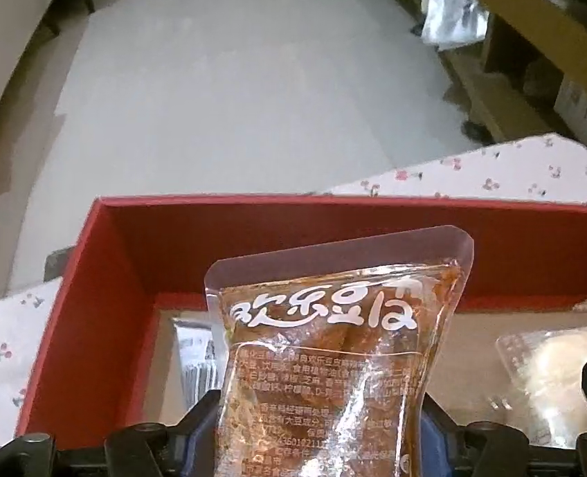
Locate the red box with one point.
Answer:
[116,262]

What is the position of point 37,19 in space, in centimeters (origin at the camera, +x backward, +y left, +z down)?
(-106.9, 62.3, -54.1)

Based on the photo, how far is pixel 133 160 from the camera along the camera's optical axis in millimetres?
835

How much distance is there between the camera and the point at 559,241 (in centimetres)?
22.5

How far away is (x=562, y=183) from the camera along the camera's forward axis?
32.8 cm

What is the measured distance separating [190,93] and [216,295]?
88.6 cm

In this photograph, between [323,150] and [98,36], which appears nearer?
[323,150]

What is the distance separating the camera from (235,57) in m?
1.07

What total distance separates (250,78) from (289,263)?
906 mm

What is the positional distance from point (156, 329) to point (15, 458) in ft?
0.57

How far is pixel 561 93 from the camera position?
0.64 meters

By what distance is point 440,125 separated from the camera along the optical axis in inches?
33.82

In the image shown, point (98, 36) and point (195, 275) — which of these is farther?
point (98, 36)

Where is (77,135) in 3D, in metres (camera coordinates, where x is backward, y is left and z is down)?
(-0.898, 0.403, -0.197)

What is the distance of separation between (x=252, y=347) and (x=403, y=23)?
3.955 feet

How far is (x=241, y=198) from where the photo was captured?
223 millimetres

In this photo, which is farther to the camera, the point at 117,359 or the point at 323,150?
the point at 323,150

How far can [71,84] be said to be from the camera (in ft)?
3.44
